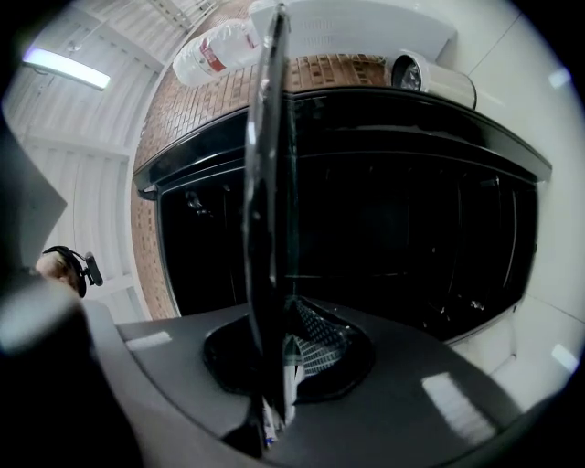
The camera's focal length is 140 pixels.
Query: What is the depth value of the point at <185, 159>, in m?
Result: about 0.172 m
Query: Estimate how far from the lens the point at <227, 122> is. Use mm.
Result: about 125 mm
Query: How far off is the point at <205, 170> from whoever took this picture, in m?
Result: about 0.194 m
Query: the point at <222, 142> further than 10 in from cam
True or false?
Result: false
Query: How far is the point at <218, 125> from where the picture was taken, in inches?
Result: about 5.0 in
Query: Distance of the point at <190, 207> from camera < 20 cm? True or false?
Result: false
